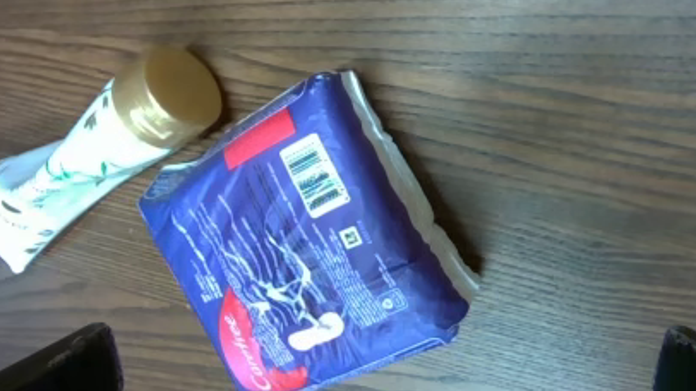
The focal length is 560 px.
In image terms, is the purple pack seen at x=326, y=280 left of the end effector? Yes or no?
Yes.
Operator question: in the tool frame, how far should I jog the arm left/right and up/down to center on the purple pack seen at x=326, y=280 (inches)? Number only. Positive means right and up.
[-1, -3]
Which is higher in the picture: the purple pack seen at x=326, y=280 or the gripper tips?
The purple pack seen at x=326, y=280.
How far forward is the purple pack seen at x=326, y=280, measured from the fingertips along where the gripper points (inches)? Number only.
5
